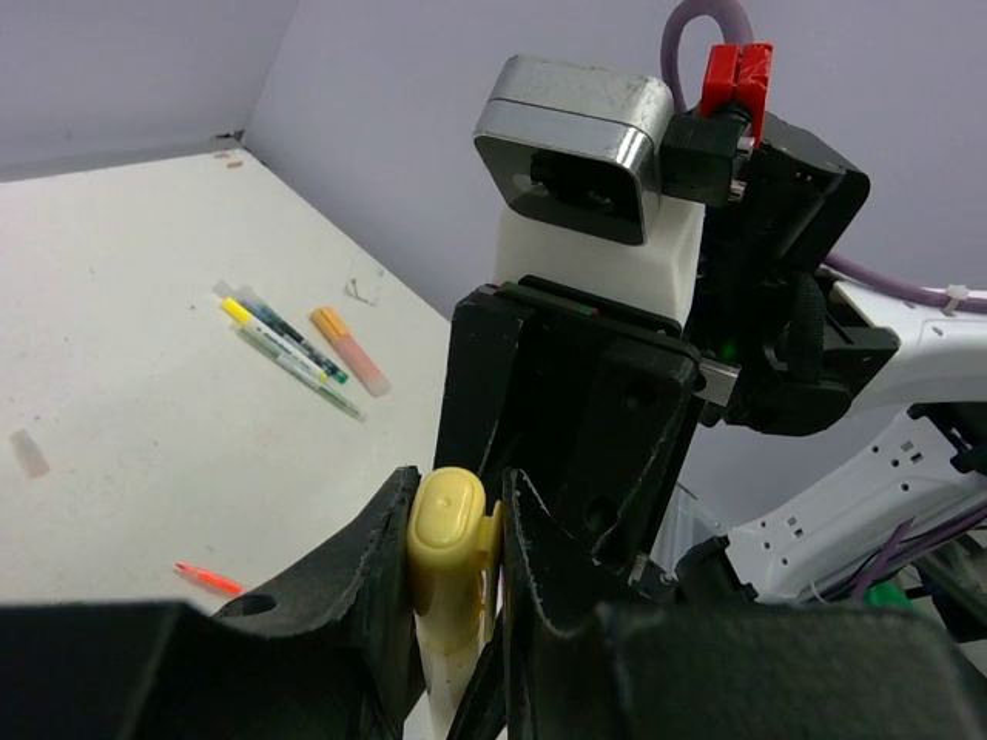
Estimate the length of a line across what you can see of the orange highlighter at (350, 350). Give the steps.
True size ≈ 11.8 cm
Endpoints: (317, 308), (384, 393)
Apparent size = √((384 - 317)² + (393 - 308)²) = 108 px
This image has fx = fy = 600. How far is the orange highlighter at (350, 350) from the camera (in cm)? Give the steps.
Distance from the camera = focal length · true size / apparent size = 600 · 11.8 / 108 = 65.6 cm
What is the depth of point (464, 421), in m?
0.165
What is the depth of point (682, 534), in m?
0.779
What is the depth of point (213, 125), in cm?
78.1
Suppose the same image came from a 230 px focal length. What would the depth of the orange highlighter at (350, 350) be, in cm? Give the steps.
Distance from the camera = focal length · true size / apparent size = 230 · 11.8 / 108 = 25.1 cm
